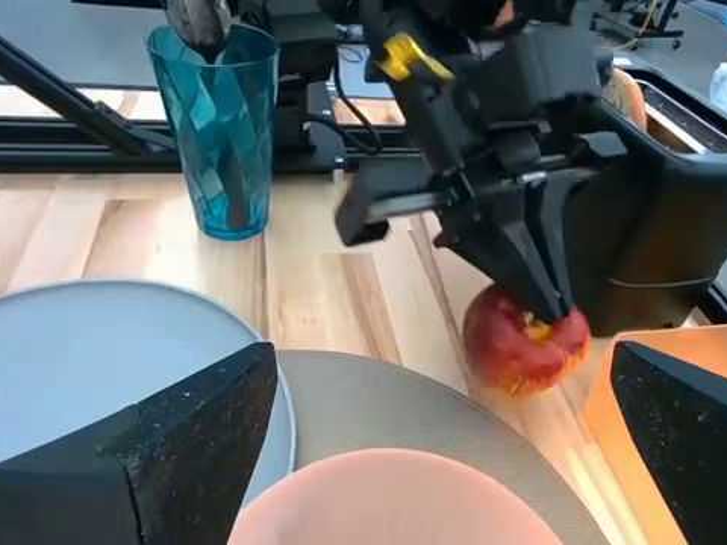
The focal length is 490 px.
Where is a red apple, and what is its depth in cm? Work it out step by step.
Location: (526, 353)
Edges: (464, 329), (581, 362)
Size in pixels = sqrt((581 - 464)^2 + (362 - 329)^2) = 122 px
Physical size ≈ 6.8 cm
Distance = focal length * physical size / size in pixels = 490 * 6.8 / 122 = 27.3 cm
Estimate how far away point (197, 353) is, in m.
0.330
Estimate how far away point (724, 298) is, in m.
0.437
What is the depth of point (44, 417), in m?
0.285
